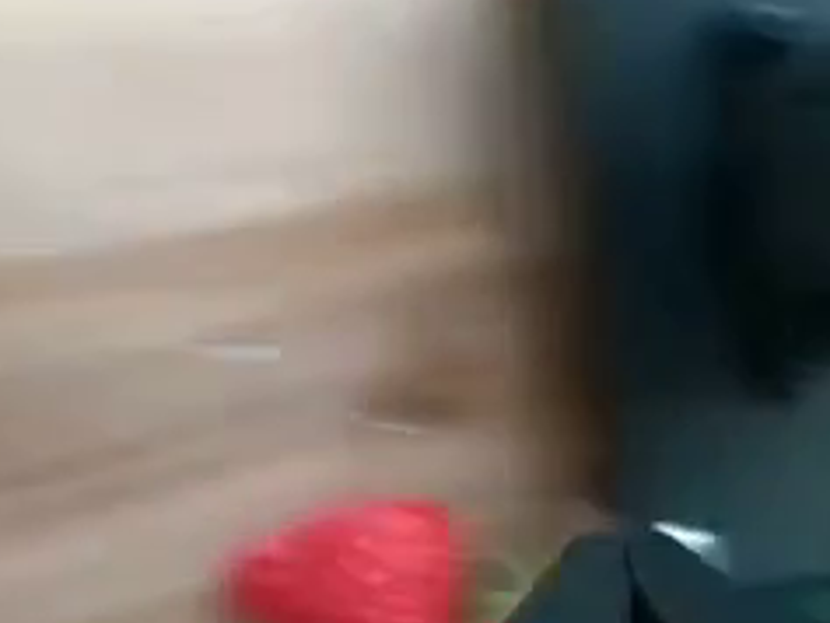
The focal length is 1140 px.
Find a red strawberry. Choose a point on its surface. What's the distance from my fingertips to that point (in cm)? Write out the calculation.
Where the fingertips would meet: at (642, 579), depth: about 10.9 cm
Red strawberry: at (351, 579), depth: about 16.0 cm
Forward = object depth - fingertip depth = 16.0 - 10.9 = 5.1 cm
Right of the fingertips: about -3.6 cm
Down from the fingertips: about 0.9 cm
Distance = sqrt(forward^2 + right^2 + down^2) = sqrt(5.1^2 + (-3.6)^2 + 0.9^2) = 6.3 cm
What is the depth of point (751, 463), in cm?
19.0
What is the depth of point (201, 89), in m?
0.171
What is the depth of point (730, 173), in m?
0.187
